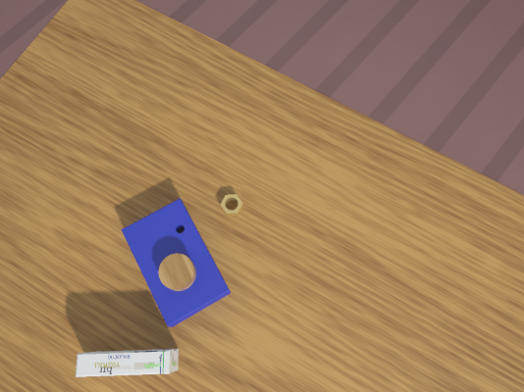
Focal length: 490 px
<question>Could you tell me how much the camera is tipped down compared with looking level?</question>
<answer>74 deg</answer>
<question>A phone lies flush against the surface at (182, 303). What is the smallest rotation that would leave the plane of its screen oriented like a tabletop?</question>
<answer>0 deg</answer>
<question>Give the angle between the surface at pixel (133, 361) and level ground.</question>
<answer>0 deg</answer>
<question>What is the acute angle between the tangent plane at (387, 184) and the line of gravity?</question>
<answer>90 deg</answer>
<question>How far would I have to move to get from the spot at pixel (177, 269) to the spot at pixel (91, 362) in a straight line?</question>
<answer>7 cm</answer>
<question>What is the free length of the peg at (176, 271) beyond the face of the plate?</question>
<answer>1 cm</answer>
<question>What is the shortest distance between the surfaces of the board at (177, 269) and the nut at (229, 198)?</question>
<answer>2 cm</answer>
